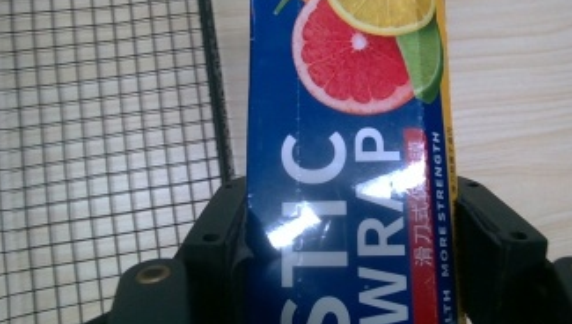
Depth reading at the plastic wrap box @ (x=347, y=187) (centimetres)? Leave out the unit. 8.1
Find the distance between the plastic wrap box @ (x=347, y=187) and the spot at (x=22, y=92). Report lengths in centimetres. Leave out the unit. 26.5
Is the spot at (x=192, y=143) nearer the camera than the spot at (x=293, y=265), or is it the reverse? spot at (x=293, y=265)
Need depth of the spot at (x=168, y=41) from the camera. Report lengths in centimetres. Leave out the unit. 27.2
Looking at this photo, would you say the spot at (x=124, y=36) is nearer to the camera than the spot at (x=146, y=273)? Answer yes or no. No
